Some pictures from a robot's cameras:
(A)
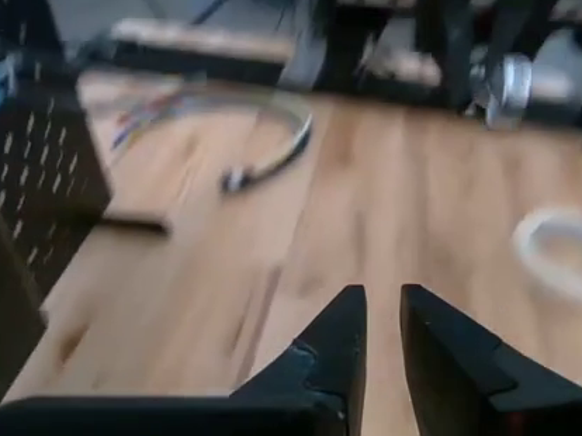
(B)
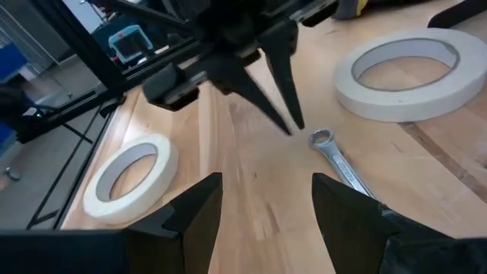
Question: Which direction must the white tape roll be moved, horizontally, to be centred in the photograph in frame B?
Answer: Right.

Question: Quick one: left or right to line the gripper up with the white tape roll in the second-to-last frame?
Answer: Right.

